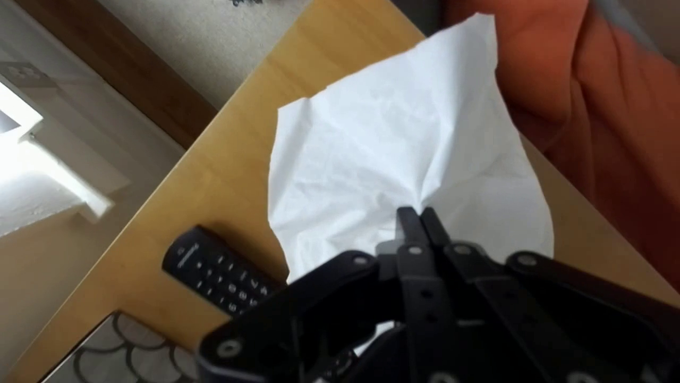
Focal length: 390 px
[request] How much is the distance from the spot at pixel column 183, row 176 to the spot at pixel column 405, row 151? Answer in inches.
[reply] 8.7 inches.
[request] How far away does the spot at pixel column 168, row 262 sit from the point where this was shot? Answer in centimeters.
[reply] 31.0 centimeters.
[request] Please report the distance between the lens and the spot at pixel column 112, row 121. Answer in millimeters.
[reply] 962 millimeters.
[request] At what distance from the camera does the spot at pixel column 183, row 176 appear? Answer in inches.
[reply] 12.5 inches.
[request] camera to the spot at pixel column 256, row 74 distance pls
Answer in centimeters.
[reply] 29.5 centimeters.
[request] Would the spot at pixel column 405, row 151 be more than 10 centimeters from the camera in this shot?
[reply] Yes.
